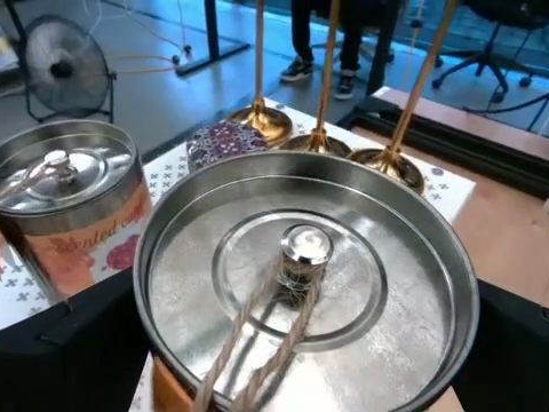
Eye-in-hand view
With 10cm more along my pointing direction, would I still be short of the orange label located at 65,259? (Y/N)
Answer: N
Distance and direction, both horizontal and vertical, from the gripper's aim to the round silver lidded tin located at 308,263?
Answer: Depth aside, aligning with the round silver lidded tin located at 308,263 needs a move of 0.3cm right and 1.4cm up.
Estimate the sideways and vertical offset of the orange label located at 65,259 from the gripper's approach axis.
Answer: The in-plane displacement from the gripper axis to the orange label located at 65,259 amounts to 9.9cm left and 2.6cm down.
